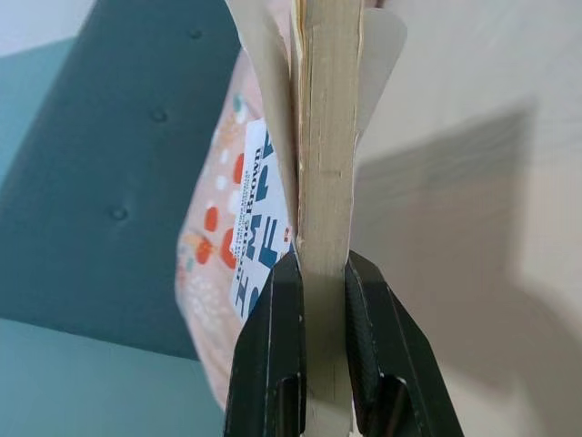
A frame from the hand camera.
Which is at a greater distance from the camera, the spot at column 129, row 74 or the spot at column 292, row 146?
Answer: the spot at column 129, row 74
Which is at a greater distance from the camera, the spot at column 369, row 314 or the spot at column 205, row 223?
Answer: the spot at column 205, row 223
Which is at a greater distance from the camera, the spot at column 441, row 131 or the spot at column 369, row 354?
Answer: the spot at column 441, row 131
